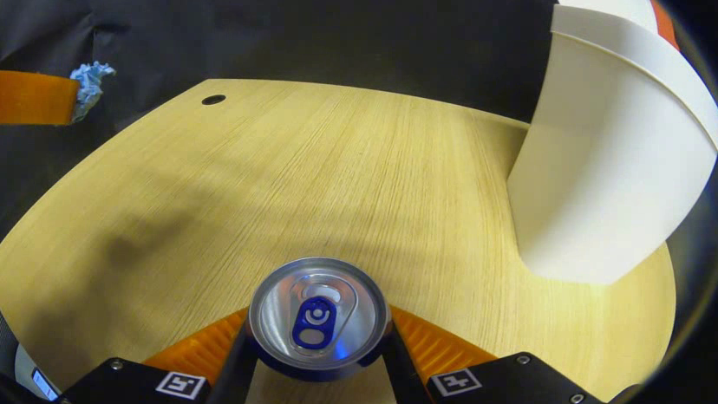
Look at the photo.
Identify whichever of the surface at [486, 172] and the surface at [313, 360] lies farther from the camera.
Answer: the surface at [486, 172]
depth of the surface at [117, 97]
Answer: 47.9 cm
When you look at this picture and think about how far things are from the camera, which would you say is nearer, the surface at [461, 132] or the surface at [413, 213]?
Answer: the surface at [413, 213]
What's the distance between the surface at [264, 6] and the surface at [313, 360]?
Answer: 57.6 cm
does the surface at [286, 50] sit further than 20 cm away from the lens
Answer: yep
